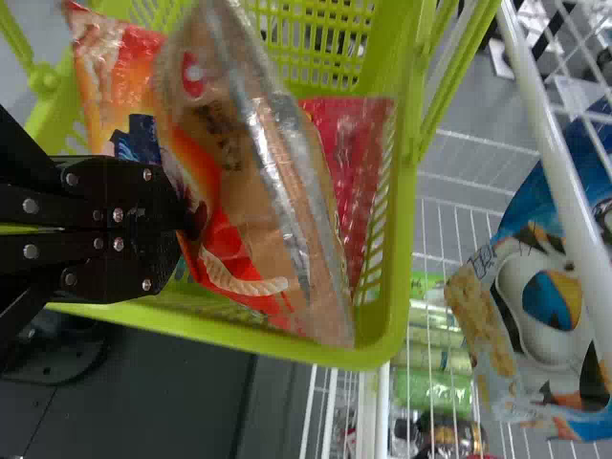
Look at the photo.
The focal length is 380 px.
Which is the more faraway one, the surface at (555, 271) or the surface at (487, 401)?
=> surface at (487, 401)
Can you tell if the surface at (434, 384) is closer to the camera than the surface at (90, 201)?
=> nope
What's the range from the camera to the surface at (507, 329) in cm? Round it. Digits only.
=> 36
Out of the surface at (426, 420) and the surface at (159, 214), which one is the farther away?
=> surface at (426, 420)
How far is the surface at (434, 384) away from the surface at (507, 329) in cm? Round it. Digits only.
=> 29
How far is the surface at (487, 401) away from the surface at (90, 201) in cm? Round it. Digits only.
=> 42
